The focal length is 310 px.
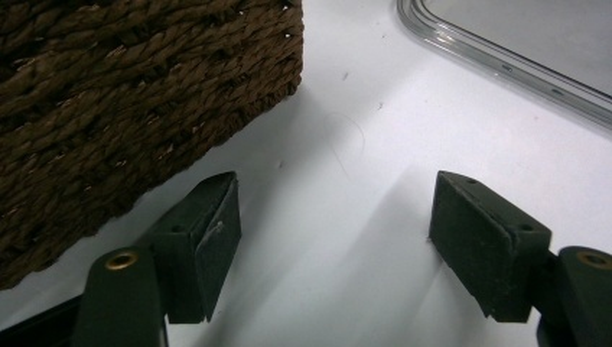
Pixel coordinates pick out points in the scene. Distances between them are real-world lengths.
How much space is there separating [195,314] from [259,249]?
3.8cm

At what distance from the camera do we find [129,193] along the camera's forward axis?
0.324 ft

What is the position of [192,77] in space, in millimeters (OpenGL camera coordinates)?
(-34, 28, -92)

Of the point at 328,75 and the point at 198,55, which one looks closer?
the point at 198,55

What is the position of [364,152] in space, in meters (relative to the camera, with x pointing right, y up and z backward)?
(0.022, 0.008, -0.120)

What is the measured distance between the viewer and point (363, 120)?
0.419 ft

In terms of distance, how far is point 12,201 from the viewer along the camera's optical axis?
0.077 m

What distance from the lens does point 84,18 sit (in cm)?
6.5

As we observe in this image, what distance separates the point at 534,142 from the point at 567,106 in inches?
1.06

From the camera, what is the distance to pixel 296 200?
11.0cm

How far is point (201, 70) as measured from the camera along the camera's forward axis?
0.093 metres

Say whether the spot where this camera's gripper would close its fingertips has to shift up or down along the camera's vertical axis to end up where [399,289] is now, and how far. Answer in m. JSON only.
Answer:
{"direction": "down", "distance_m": 0.028}

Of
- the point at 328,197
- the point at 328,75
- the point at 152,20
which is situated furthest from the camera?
the point at 328,75

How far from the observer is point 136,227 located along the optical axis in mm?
104

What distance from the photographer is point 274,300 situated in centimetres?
9.3

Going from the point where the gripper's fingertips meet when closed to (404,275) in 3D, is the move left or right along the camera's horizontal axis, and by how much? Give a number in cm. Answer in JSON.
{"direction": "right", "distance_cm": 2.1}

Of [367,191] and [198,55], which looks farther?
[367,191]

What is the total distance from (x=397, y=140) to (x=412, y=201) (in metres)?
0.026

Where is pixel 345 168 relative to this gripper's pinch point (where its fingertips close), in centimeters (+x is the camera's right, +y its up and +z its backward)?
(0.5, 0.9, -0.3)

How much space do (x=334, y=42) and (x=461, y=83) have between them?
62mm

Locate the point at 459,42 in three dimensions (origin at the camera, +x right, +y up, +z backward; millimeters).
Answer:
(74, 63, -150)

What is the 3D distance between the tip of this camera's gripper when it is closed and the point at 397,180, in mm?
24

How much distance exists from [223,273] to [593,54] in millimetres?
190

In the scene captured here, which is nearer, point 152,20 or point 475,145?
point 152,20

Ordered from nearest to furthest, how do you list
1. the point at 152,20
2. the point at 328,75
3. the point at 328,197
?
the point at 152,20 → the point at 328,197 → the point at 328,75

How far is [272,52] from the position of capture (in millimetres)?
109

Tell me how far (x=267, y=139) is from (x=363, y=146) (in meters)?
0.037
